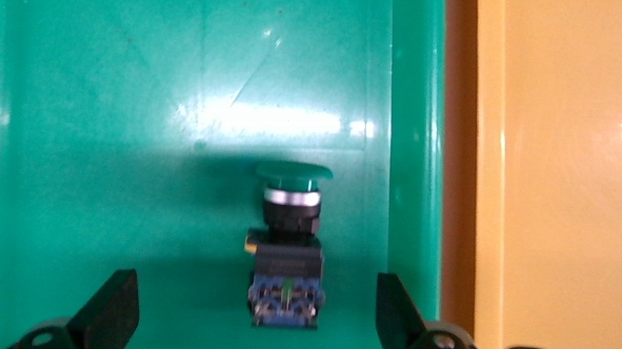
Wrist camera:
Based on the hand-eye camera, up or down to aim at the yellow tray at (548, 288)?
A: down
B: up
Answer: A: down
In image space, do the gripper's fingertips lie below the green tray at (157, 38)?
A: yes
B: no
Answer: A: yes
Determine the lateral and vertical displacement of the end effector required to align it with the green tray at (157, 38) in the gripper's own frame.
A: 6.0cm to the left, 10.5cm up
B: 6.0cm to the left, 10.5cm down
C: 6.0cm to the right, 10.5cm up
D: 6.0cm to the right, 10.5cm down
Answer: A: 6.0cm to the left, 10.5cm up
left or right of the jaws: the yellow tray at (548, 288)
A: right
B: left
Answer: A: right
